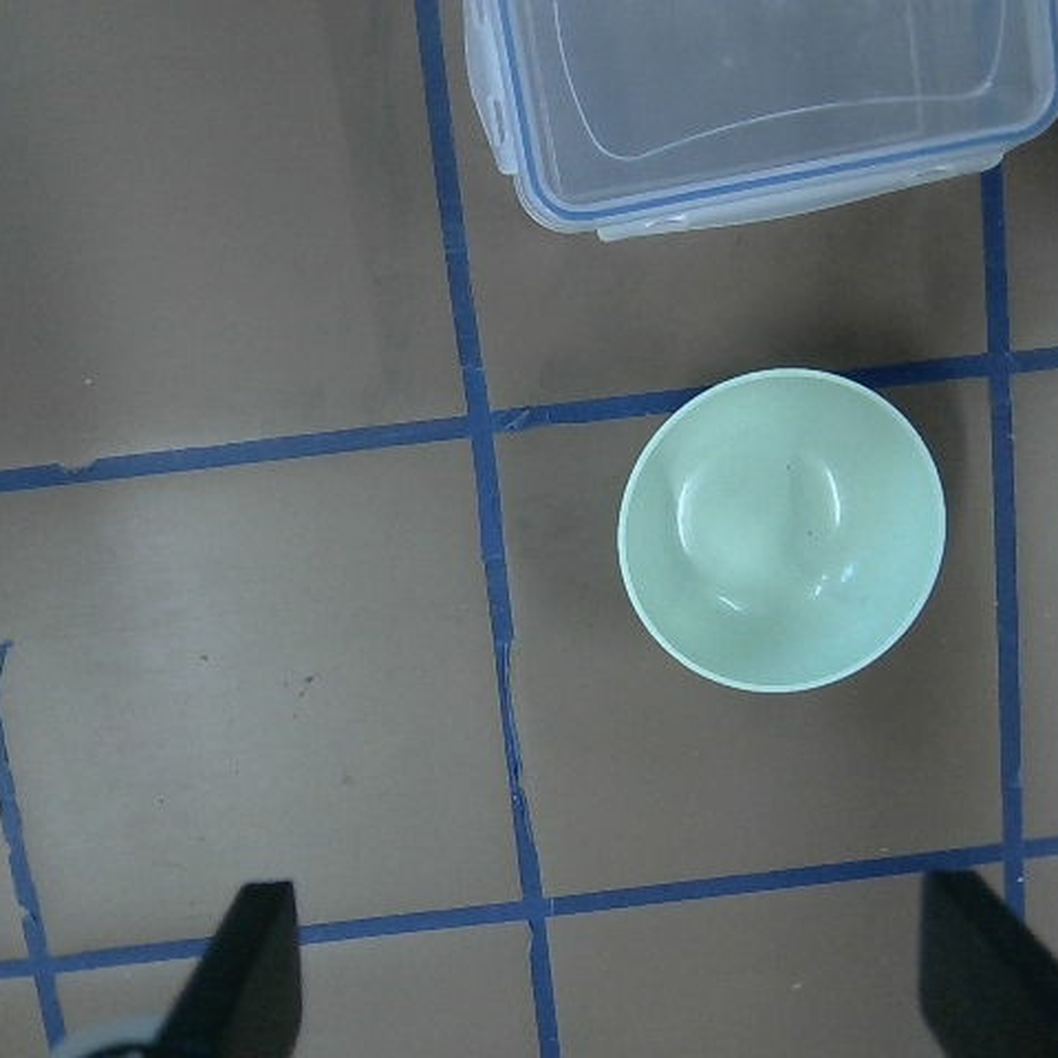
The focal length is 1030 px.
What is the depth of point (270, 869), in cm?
50.2
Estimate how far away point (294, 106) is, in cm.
44.2
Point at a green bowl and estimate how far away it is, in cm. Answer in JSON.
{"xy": [779, 538], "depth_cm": 47.5}
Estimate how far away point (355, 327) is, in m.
0.46
